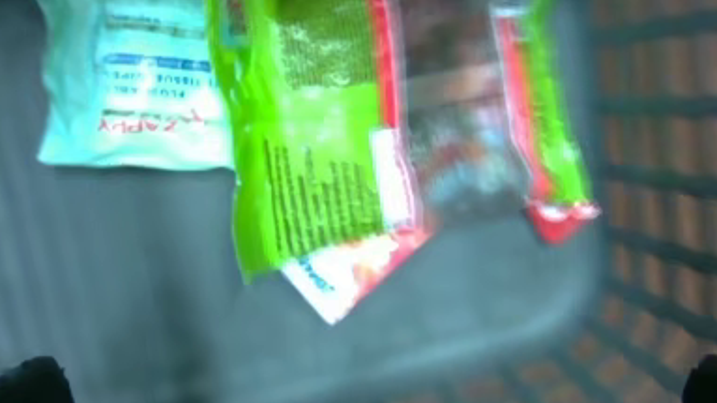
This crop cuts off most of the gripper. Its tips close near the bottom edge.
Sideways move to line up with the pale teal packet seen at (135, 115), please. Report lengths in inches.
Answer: Just about 4.1 inches left.
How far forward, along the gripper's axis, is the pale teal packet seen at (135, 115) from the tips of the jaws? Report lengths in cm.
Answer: 16.6 centimetres or so.
